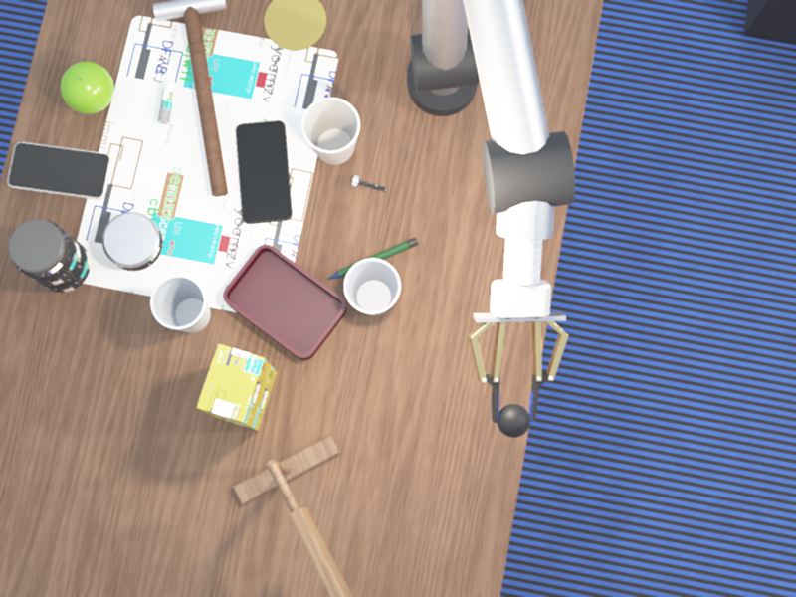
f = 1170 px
What's the camera's distance to the ball at pixel column 513, row 420?
A. 0.94 metres
B. 1.36 metres

B

Along the viewing direction, how far away is the coaster at pixel column 295, row 23?
A. 1.82 metres
B. 2.84 metres

A

For this image, determine the depth of the cup at pixel column 331, row 129.
A. 1.07 metres
B. 1.79 metres

B

How far away does the battery at pixel column 166, row 102 sit from the point where this was shot?
A. 3.64 metres
B. 2.55 metres
C. 1.25 metres
D. 1.78 metres

D

Along the viewing direction, how far away is point column 2, row 147?
A. 1.66 metres
B. 2.67 metres
C. 1.04 metres

B

Which of these two is further from the camera: point column 791, row 384, point column 281, row 227?
A. point column 791, row 384
B. point column 281, row 227

A

